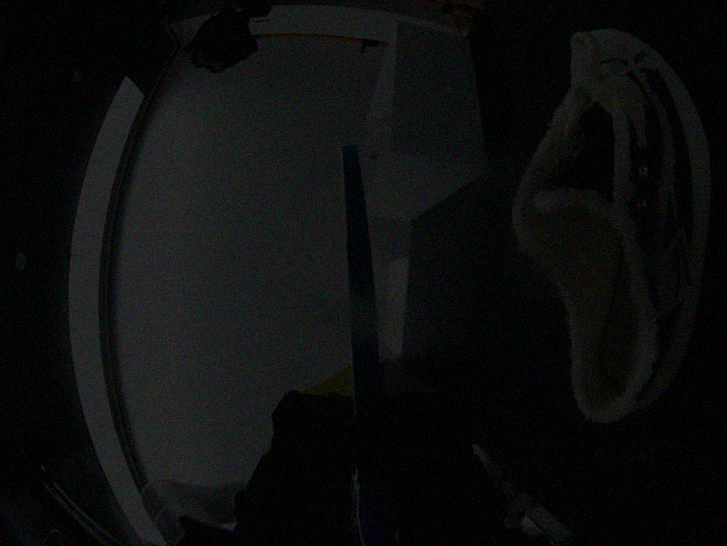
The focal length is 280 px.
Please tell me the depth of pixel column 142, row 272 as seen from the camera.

About 4.5 feet.

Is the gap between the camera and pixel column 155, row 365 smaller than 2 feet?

No.

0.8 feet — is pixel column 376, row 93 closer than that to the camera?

No.

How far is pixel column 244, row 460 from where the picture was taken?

It's roughly 4.7 feet from the lens.

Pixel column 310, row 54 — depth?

Depth: 4.9 feet.

